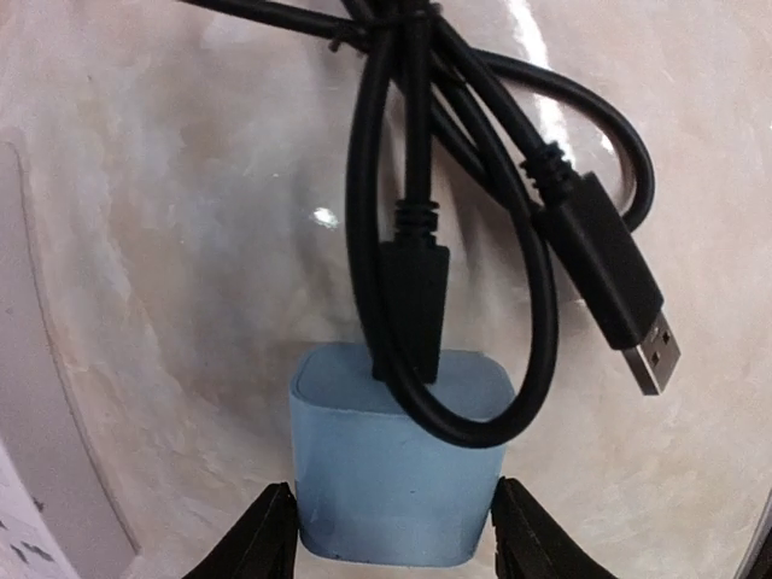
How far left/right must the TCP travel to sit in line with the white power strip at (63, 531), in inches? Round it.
left 4
